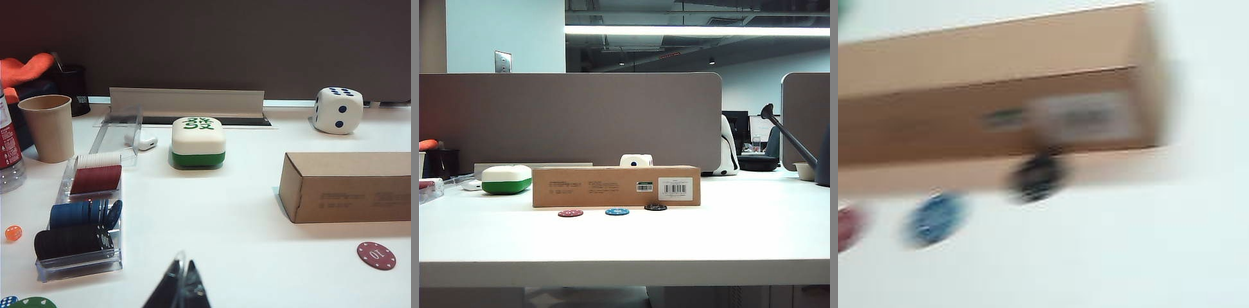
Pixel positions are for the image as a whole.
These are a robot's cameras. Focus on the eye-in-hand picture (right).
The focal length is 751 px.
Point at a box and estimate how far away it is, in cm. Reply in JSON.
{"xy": [967, 83], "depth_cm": 47.3}
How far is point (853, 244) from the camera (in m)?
0.493
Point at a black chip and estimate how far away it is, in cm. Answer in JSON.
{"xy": [1038, 178], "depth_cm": 48.3}
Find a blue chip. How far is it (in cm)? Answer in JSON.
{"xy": [938, 220], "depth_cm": 48.3}
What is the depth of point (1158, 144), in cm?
46.8
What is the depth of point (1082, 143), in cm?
48.2
